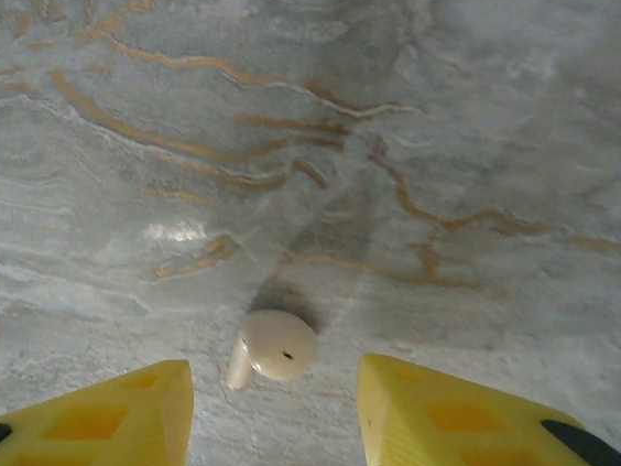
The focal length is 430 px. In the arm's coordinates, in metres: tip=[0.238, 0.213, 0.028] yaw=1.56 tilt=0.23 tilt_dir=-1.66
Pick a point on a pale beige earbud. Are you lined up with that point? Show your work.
Pale beige earbud: at (276, 344)
Where the gripper would land: (279, 362)
Offset right in the picture ≈ -0.001 m
Offset up in the picture ≈ 0.003 m
Picture right, in the arm's axes = (cos(yaw), sin(yaw)) = (cos(1.56), sin(1.56)) = (0.011, 1.000)
Picture up, in the arm's axes = (-sin(yaw), cos(yaw)) = (-1.000, 0.011)
Move = offset right * picture right + offset up * picture up = -0.001 * (0.011, 1.000) + 0.003 * (-1.000, 0.011) = (-0.003, -0.001) m
Target = tip + move = (0.238, 0.213) + (-0.003, -0.001) = (0.235, 0.212) m
Length of the move = sqrt((-0.003)^2 + (-0.001)^2) = 0.003 m
Lined up (within 0.02 m)? 0.003 < 0.02, so yes
